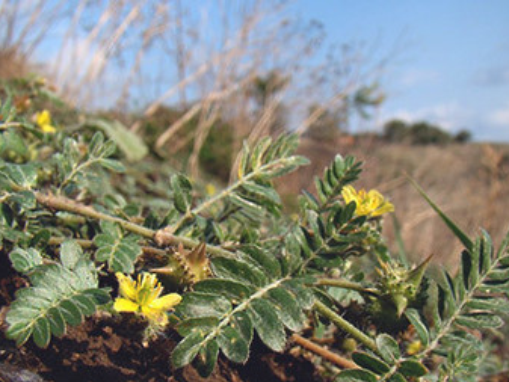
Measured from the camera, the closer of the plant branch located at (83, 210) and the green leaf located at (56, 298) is the green leaf.
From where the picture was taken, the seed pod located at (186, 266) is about 14.2 centimetres away.
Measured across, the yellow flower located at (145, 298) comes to 1.1 centimetres.
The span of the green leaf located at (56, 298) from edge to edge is 1.2 centimetres.
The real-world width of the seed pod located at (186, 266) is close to 1.2 centimetres.
